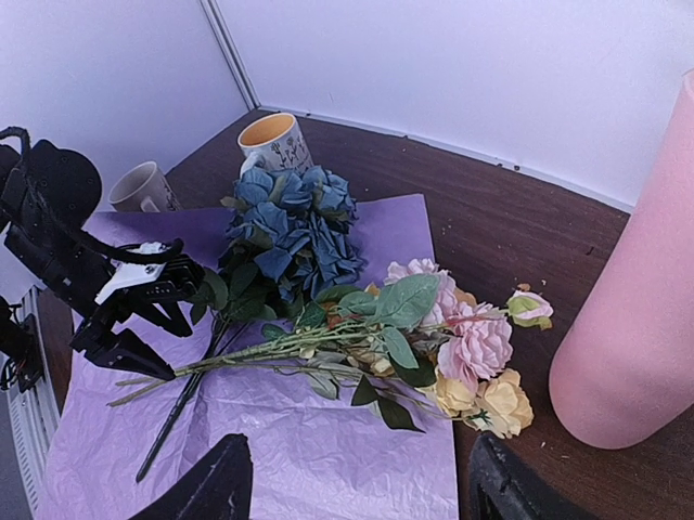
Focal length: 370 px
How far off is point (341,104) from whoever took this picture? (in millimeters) approx. 701 mm
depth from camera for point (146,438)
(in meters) approx. 0.345 m
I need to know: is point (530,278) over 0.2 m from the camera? yep
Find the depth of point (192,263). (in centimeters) approx. 26.3 cm
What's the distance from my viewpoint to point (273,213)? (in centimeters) approx. 37.2 cm
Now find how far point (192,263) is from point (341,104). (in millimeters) approx. 549 mm
